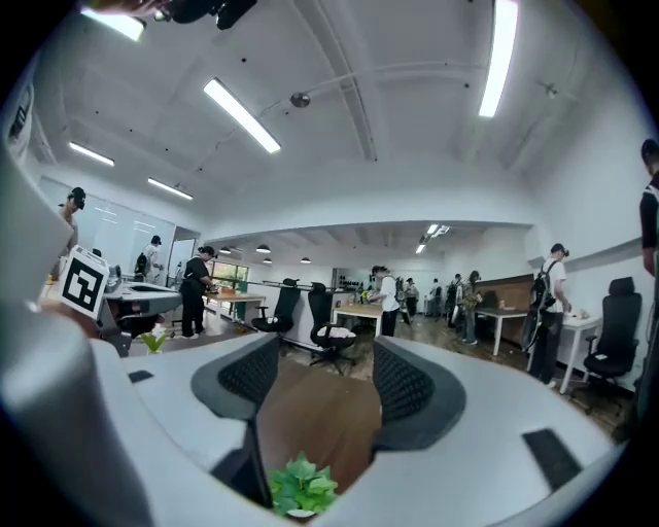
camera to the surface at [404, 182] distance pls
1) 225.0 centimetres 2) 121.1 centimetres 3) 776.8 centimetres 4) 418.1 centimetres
1) 225.0 centimetres
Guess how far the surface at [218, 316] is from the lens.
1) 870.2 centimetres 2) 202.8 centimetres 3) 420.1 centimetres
2) 202.8 centimetres
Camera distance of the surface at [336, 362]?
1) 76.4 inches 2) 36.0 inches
1) 76.4 inches
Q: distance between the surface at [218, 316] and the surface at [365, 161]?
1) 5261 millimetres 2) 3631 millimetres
2) 3631 millimetres
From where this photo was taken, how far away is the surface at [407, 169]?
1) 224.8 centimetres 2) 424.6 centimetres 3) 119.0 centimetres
1) 224.8 centimetres
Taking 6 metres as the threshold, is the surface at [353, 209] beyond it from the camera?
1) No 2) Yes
1) No
